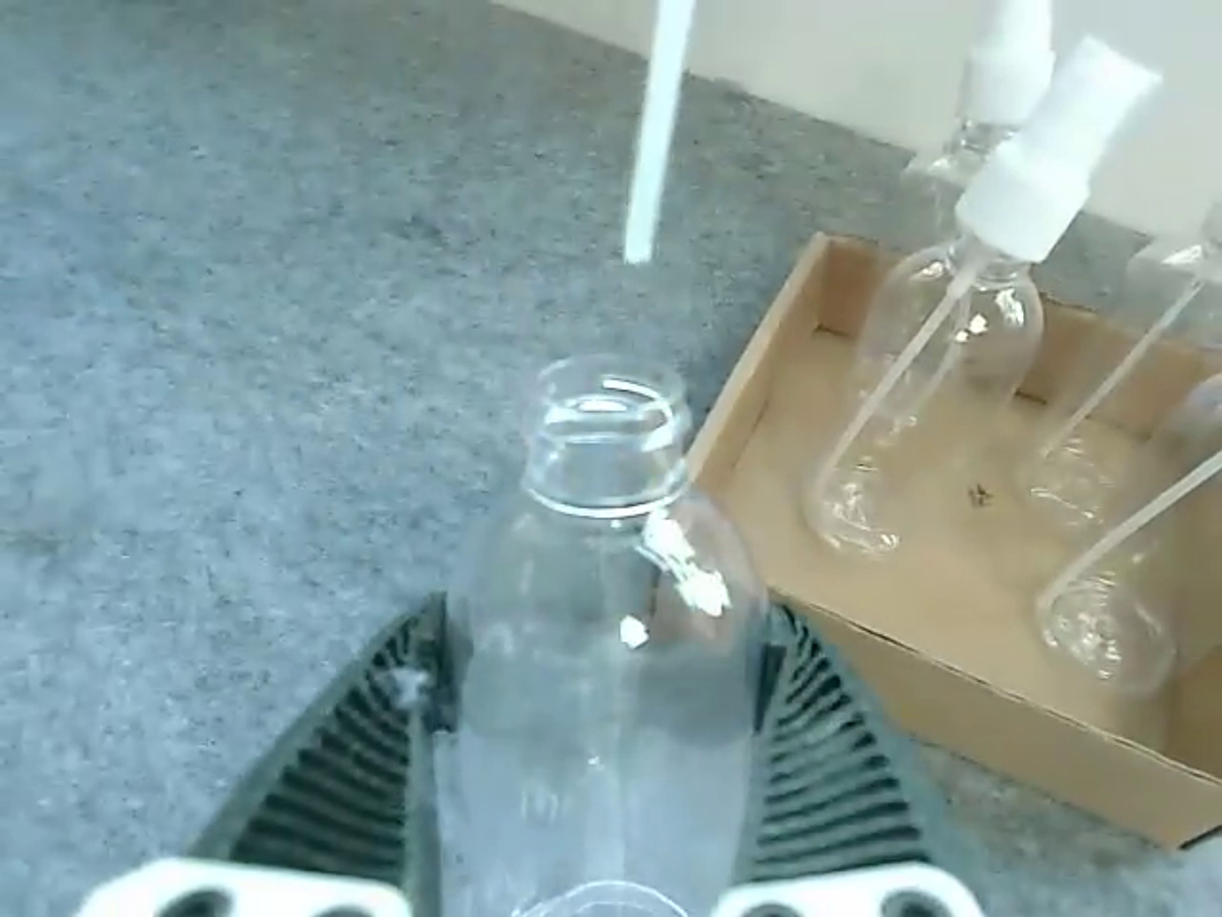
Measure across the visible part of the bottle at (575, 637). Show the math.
Real size: about 4.2 cm
Endpoints: (449, 632), (760, 645)
Size in pixels = sqrt((760 - 449)^2 + (645 - 632)^2) = 311 px
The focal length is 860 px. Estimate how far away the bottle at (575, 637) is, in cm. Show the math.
Depth = focal length * real size / size in pixels = 860 * 4.2 / 311 = 11.6 cm
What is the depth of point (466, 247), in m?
0.353
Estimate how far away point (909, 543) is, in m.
0.268
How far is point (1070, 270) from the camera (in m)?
0.370
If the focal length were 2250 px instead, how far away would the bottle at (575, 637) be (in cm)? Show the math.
Depth = focal length * real size / size in pixels = 2250 * 4.2 / 311 = 30.4 cm
